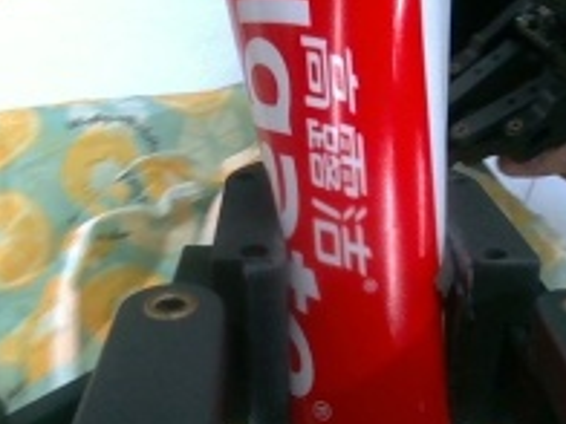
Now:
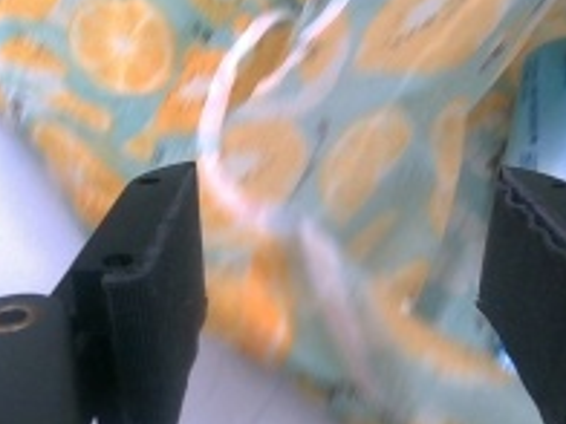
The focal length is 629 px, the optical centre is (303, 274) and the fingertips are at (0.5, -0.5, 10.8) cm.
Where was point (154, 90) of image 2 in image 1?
[28, 284]
